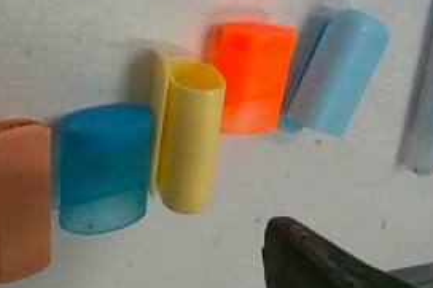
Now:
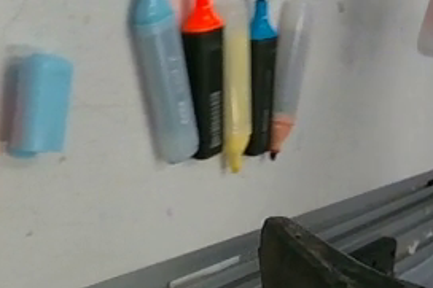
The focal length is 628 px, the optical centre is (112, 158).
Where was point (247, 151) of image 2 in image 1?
out of view
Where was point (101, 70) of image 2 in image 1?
[390, 45]
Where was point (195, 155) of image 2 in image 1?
out of view
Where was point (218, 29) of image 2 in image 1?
out of view
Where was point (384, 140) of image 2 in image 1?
out of view
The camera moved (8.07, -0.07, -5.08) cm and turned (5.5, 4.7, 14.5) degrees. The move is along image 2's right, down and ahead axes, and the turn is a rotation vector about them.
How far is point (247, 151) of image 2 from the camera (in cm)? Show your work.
In image 1: out of view, so can't triangulate
Depth by eye ≈ 38.7 cm
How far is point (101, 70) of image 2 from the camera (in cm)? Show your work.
In image 1: (390, 45)
Lens distortion: small
With the camera's turn undone = (390, 45) rotated by (-5.5, -4.7, -14.5) degrees = (299, 52)
Parallax in x = 299 - 101 = 198 px
Pixels from centre = 299 - 112 = 187 px
Depth = (focal length * move right - pixels from centre * move ahead) / parallax = (628 * 8.07 - 187 * (-5.08)) / 198 = (5067.96 - (-949.96)) / 198 = 6017.92 / 198 = 30.4 cm
